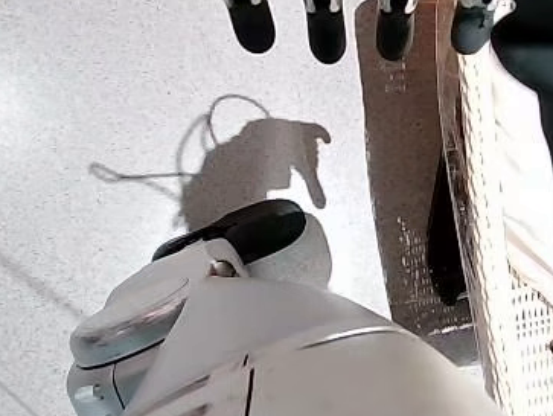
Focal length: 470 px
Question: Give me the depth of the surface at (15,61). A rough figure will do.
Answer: 54 centimetres

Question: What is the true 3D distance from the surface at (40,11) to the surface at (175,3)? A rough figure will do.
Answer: 14 centimetres

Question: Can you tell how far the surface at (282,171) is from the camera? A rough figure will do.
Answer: 56 centimetres

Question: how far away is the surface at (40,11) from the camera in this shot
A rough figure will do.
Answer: 53 centimetres

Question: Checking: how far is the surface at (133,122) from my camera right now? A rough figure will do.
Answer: 55 centimetres

